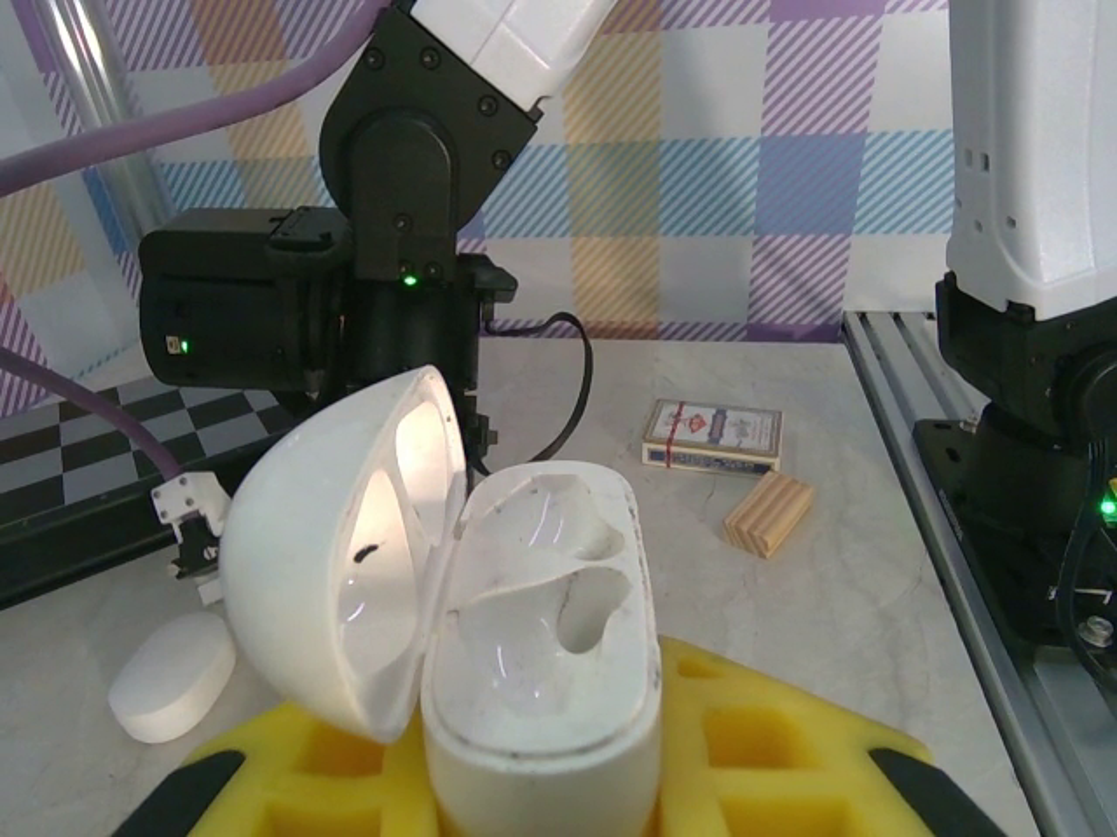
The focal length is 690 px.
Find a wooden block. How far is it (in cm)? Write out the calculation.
Position in the image: (777, 504)
Endpoints: (747, 496), (790, 530)
Size in the image = sqrt((790 - 747)**2 + (530 - 496)**2) = 55 px
Physical size ~ 3.0 cm
Distance from the camera = focal length * physical size / size in the image = 690 * 3.0 / 55 = 37.6 cm
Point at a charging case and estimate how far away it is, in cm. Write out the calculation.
Position in the image: (386, 592)
Endpoints: (275, 446), (658, 747)
Size in the image = sqrt((658 - 275)**2 + (747 - 446)**2) = 487 px
Physical size ~ 4.1 cm
Distance from the camera = focal length * physical size / size in the image = 690 * 4.1 / 487 = 5.8 cm
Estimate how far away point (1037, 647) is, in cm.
30.9
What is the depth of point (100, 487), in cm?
41.1
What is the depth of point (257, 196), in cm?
72.8
